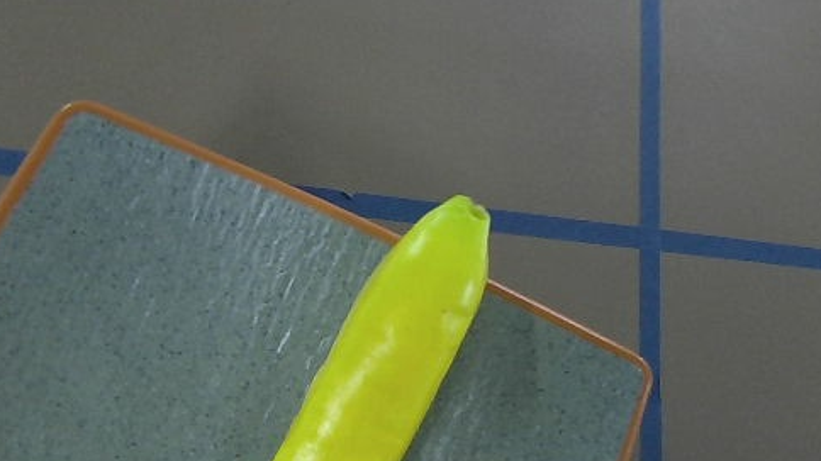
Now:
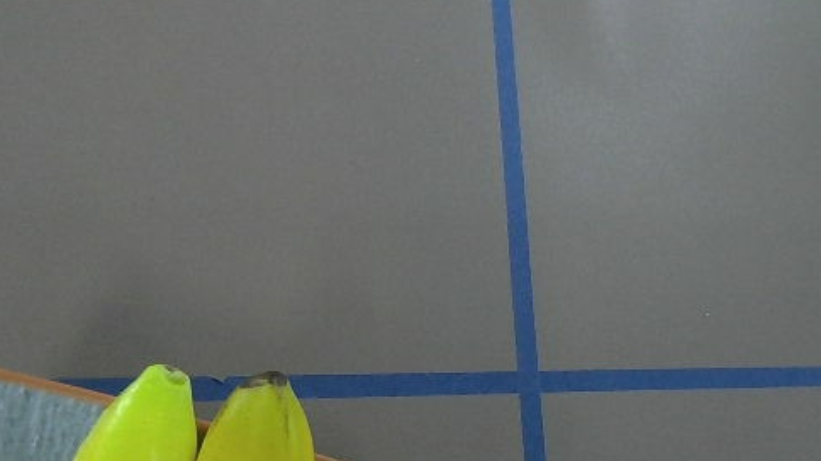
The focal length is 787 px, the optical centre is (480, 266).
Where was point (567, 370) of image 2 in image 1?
[687, 232]
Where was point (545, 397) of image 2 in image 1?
[663, 255]
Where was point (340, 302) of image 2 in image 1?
[470, 134]
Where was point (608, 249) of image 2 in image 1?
[736, 117]
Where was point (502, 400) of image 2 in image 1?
[623, 253]
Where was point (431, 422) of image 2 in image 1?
[552, 266]
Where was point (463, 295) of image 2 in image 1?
[592, 144]
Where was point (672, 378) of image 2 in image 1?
[787, 254]
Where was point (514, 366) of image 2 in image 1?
[637, 222]
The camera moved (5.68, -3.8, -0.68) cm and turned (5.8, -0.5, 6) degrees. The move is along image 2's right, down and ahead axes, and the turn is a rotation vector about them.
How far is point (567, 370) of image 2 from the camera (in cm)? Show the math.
In image 1: (687, 232)
Lens distortion: small
Without the rotation = (687, 232) rotated by (-5.8, 0.5, -6) degrees = (694, 290)
Parallax in x = 694 − 567 = 127 px
Pixels from centre = 694 − 480 = 214 px
Depth = (focal length × move right − pixels from centre × move ahead) ÷ parallax = (787 × 5.68 − 214 × (-0.68)) ÷ 127 = (4470.16 − (-145.52)) ÷ 127 = 4615.68 ÷ 127 = 36.3 cm
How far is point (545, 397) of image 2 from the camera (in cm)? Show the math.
In image 1: (663, 255)
Lens distortion: small
Without the rotation = (663, 255) rotated by (-5.8, 0.5, -6) degrees = (673, 315)
Parallax in x = 673 − 545 = 128 px
Pixels from centre = 673 − 480 = 193 px
Depth = (focal length × move right − pixels from centre × move ahead) ÷ parallax = (787 × 5.68 − 193 × (-0.68)) ÷ 128 = (4470.16 − (-131.24)) ÷ 128 = 4601.4 ÷ 128 = 35.9 cm
